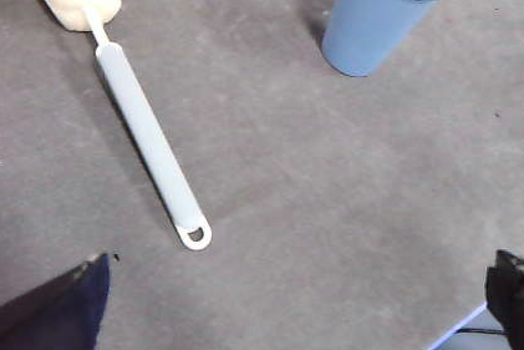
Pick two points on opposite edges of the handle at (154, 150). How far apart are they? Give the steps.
Actual size: about 16.5 cm
Edges: (102, 44), (202, 248)
Apparent size = sqrt((202 - 102)^2 + (248 - 44)^2) = 227 px
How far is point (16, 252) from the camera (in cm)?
32.7
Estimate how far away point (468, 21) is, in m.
0.646
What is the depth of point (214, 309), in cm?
34.9
